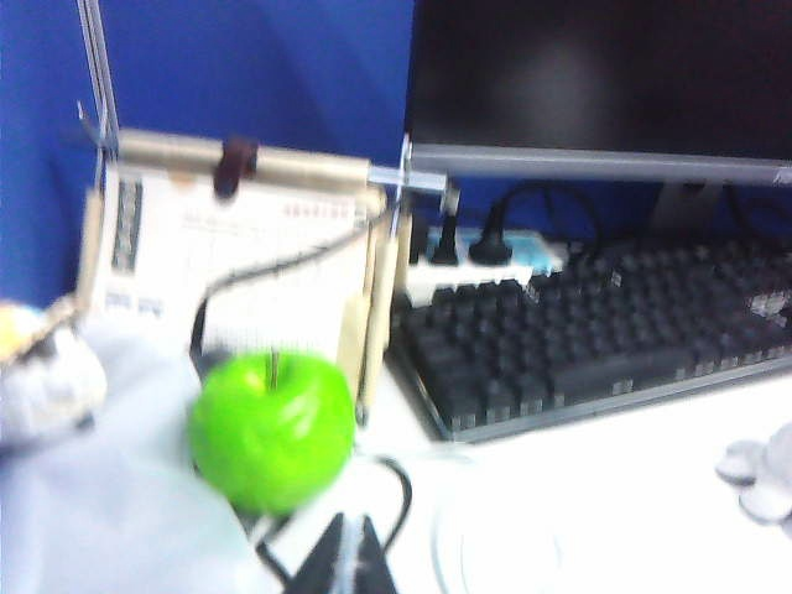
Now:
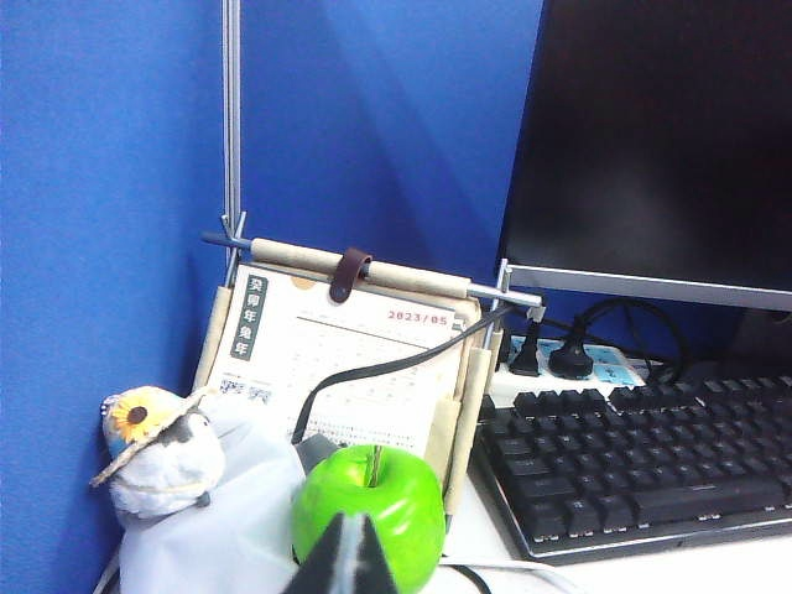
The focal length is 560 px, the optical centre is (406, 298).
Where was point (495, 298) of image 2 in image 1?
[398, 187]
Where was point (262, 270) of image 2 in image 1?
[135, 172]
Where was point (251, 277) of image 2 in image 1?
[123, 181]
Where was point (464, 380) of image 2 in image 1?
[372, 274]
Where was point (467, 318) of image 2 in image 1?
[370, 209]
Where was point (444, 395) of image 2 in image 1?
[353, 293]
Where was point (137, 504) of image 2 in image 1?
[7, 434]
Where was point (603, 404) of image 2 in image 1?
[520, 292]
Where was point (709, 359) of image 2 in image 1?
[627, 239]
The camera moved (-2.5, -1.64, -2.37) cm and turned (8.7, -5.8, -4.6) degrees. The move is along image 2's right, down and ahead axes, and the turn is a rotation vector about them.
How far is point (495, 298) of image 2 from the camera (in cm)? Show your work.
In image 1: (398, 187)
Lens distortion: small
Corrected for the turn = (398, 187) rotated by (-8.7, 5.8, 4.6) degrees = (460, 275)
Disparity in x = 460 − 495 = -35 px
Pixels from centre = 460 − 406 = 54 px
Depth = (focal length × move right − pixels from centre × move ahead) ÷ disparity = (560 × (-2.5) − 54 × (-2.37)) ÷ (-35) = (-1400 − (-127.98)) ÷ (-35) = -1272.02 ÷ (-35) = 36.3 cm
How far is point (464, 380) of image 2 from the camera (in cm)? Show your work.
In image 1: (372, 274)
Lens distortion: small
Corrected for the turn = (372, 274) rotated by (-8.7, 5.8, 4.6) degrees = (427, 359)
Disparity in x = 427 − 464 = -37 px
Pixels from centre = 427 − 406 = 21 px
Depth = (focal length × move right − pixels from centre × move ahead) ÷ disparity = (560 × (-2.5) − 21 × (-2.37)) ÷ (-37) = (-1400 − (-49.77)) ÷ (-37) = -1350.23 ÷ (-37) = 36.5 cm
